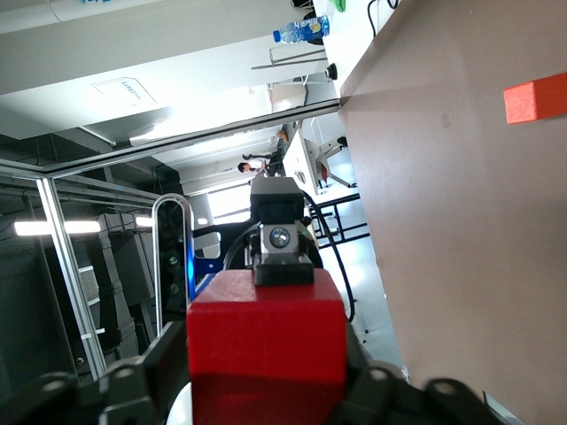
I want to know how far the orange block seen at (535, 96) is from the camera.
Approximately 16.6 inches.

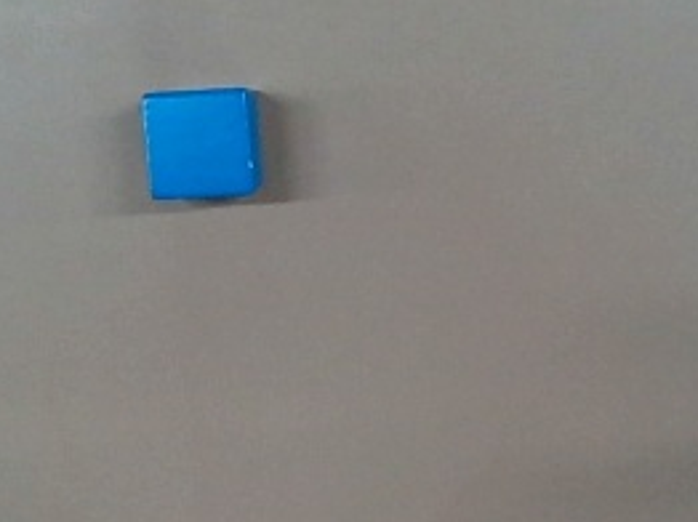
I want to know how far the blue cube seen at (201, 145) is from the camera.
Approximately 19.6 inches.

